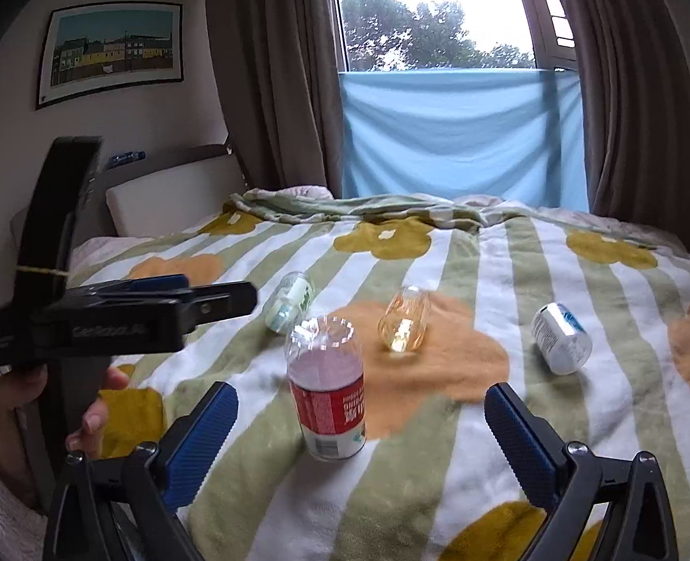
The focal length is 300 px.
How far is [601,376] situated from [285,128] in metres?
1.24

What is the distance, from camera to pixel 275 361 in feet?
1.21

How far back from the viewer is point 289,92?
3.289 ft

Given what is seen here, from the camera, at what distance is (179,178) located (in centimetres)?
98.3

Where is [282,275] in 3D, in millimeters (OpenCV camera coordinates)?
(-131, -10, 619)

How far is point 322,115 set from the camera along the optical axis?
1.07m

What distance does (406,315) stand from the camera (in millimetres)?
359

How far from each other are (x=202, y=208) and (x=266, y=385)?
3.231 ft

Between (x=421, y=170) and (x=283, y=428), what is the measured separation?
1146mm

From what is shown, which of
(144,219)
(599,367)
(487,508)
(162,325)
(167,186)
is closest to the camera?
(162,325)

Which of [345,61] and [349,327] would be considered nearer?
[349,327]

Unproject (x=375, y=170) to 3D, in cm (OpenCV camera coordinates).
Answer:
(13.0, -49.2, 124.7)

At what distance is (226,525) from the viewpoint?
0.562 ft

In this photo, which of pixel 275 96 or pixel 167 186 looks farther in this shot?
pixel 275 96

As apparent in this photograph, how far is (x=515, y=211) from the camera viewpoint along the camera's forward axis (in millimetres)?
665

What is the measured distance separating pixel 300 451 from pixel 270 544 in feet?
0.33

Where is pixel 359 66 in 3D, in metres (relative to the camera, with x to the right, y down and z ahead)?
(0.054, -0.965, 1.075)

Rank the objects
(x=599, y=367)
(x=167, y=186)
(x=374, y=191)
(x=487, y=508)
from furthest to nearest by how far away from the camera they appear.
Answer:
(x=374, y=191) > (x=167, y=186) > (x=599, y=367) > (x=487, y=508)

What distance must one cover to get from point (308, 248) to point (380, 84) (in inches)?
34.10

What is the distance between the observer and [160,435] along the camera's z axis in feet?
0.86

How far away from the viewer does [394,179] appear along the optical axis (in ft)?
4.03

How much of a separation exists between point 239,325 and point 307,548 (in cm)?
36.1

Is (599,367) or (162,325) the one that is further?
(599,367)
